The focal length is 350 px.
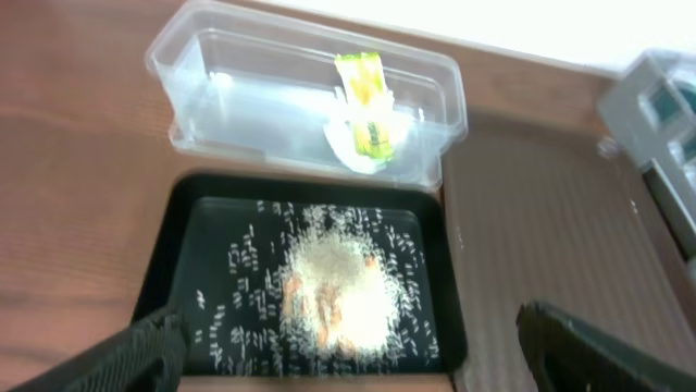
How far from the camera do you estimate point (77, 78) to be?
1.451ft

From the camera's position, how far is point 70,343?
0.936ft

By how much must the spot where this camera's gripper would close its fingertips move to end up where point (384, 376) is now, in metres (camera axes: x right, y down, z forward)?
(0.031, 0.124, 0.215)

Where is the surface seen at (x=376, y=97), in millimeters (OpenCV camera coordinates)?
(32, -120, 426)

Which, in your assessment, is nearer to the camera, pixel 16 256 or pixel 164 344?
pixel 164 344

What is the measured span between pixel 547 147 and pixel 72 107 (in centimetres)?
63.0

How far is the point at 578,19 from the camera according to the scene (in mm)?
599

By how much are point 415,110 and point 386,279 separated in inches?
9.20

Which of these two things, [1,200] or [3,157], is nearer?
[1,200]

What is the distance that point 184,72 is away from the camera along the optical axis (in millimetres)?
329

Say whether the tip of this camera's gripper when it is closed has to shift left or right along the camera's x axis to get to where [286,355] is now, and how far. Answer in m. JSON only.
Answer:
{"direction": "left", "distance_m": 0.055}

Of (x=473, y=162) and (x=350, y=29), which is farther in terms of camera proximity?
(x=350, y=29)

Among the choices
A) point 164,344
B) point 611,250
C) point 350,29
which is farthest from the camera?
point 350,29

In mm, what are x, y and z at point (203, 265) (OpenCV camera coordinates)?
(-140, 65, 336)

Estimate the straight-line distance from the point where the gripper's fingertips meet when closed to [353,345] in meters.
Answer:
0.245

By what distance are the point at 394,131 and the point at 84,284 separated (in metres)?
0.320

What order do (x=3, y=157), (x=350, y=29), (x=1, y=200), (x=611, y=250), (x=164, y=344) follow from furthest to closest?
(x=350, y=29) → (x=611, y=250) → (x=3, y=157) → (x=1, y=200) → (x=164, y=344)

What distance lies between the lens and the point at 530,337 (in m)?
0.092

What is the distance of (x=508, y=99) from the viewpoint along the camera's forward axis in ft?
1.856

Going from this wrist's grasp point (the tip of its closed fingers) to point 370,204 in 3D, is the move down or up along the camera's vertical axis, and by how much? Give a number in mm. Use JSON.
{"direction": "up", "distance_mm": 25}

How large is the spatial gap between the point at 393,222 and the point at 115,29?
1.588 feet

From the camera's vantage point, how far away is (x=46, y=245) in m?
0.323

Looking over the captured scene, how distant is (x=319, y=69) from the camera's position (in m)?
0.445

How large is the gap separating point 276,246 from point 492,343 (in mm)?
233

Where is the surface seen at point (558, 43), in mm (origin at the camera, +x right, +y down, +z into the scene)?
(378, -280, 636)

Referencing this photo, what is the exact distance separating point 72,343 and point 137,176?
0.556ft

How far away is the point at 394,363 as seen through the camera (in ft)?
1.041
